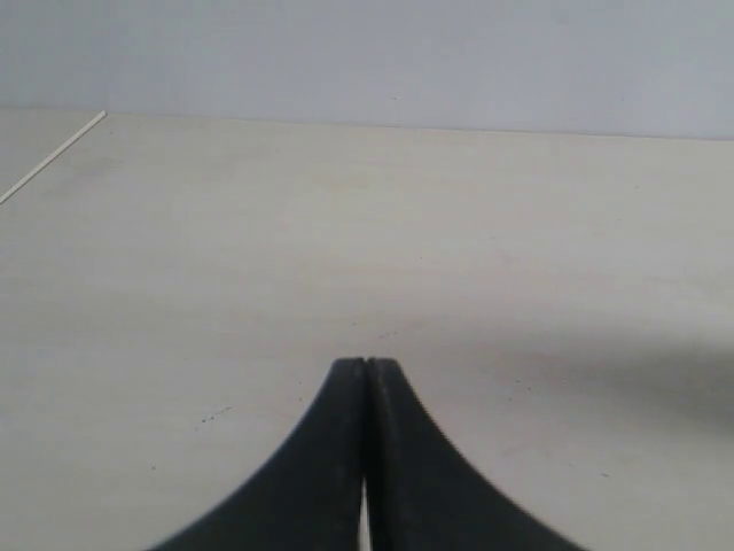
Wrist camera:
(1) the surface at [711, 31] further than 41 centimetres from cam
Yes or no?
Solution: Yes
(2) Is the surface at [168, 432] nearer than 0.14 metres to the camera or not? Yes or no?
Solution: No
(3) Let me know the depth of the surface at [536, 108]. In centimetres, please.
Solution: 62.5 centimetres
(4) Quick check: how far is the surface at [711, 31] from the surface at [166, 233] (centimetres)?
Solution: 55.2 centimetres
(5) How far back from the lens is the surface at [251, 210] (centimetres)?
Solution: 49.5 centimetres
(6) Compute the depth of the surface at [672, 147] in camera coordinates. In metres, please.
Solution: 0.610 metres
